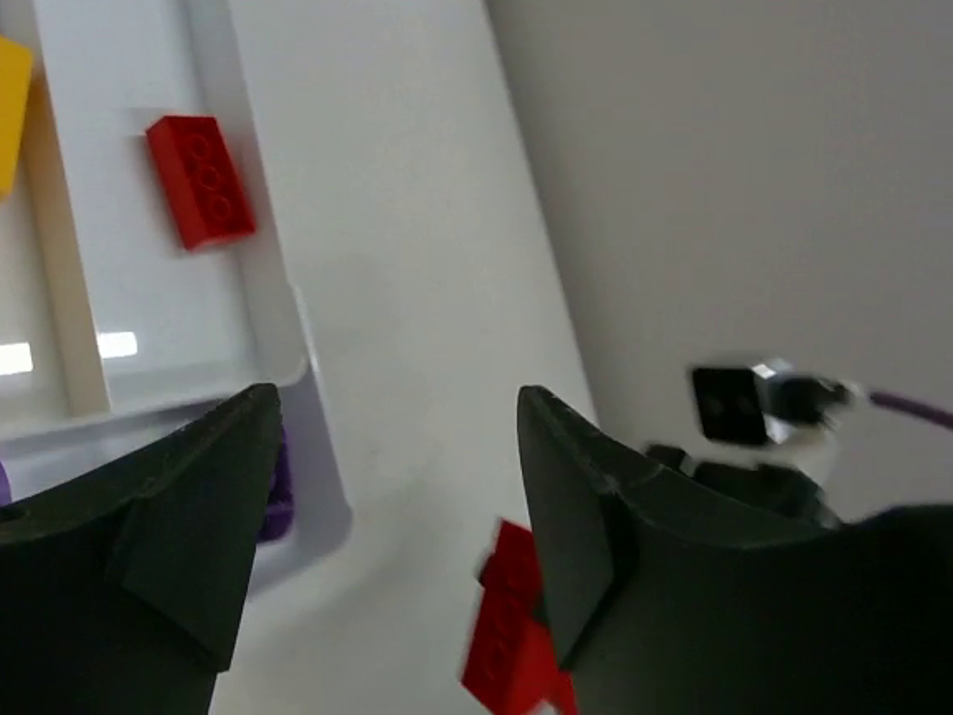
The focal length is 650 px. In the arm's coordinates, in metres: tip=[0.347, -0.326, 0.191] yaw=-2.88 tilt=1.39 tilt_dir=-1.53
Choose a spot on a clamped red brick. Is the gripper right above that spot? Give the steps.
Clamped red brick: at (514, 674)
Going straight down, the gripper lands at: (63, 481)
Error right in the image ≈ 0.100 m
Error up in the image ≈ -0.068 m
Image right, in the arm's axes = (cos(yaw), sin(yaw)) = (cos(-2.88), sin(-2.88)) = (-0.966, -0.259)
Image up, in the arm's axes = (-sin(yaw), cos(yaw)) = (0.259, -0.966)
Move = error right · image right + error up · image up = 0.100 · (-0.966, -0.259) + (-0.068) · (0.259, -0.966) = (-0.114, 0.040) m
Target = tip + move = (0.347, -0.326) + (-0.114, 0.040) = (0.233, -0.286) m
Distance to move = √((-0.114)² + 0.040²) = 0.121 m
Lined up (within 0.02 m)? 0.121 ≥ 0.02, so no
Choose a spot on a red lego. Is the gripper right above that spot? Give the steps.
Red lego: at (187, 146)
Going straight down, the gripper lands at: (63, 481)
Error right in the image ≈ 0.014 m
Error up in the image ≈ 0.162 m
Image right, in the arm's axes = (cos(yaw), sin(yaw)) = (cos(-2.88), sin(-2.88)) = (-0.966, -0.259)
Image up, in the arm's axes = (-sin(yaw), cos(yaw)) = (0.259, -0.966)
Move = error right · image right + error up · image up = 0.014 · (-0.966, -0.259) + 0.162 · (0.259, -0.966) = (0.028, -0.160) m
Target = tip + move = (0.347, -0.326) + (0.028, -0.160) = (0.375, -0.486) m
Distance to move = √(0.028² + (-0.160)²) = 0.162 m
Lined up (within 0.02 m)? 0.162 ≥ 0.02, so no
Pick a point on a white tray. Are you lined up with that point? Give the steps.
White tray: at (208, 336)
Going straight down, the gripper lands at: (63, 481)
Error right in the image ≈ 0.055 m
Error up in the image ≈ 0.081 m
Image right, in the arm's axes = (cos(yaw), sin(yaw)) = (cos(-2.88), sin(-2.88)) = (-0.966, -0.259)
Image up, in the arm's axes = (-sin(yaw), cos(yaw)) = (0.259, -0.966)
Move = error right · image right + error up · image up = 0.055 · (-0.966, -0.259) + 0.081 · (0.259, -0.966) = (-0.032, -0.092) m
Target = tip + move = (0.347, -0.326) + (-0.032, -0.092) = (0.315, -0.418) m
Distance to move = √((-0.032)² + (-0.092)²) = 0.097 m
Lined up (within 0.02 m)? 0.097 ≥ 0.02, so no
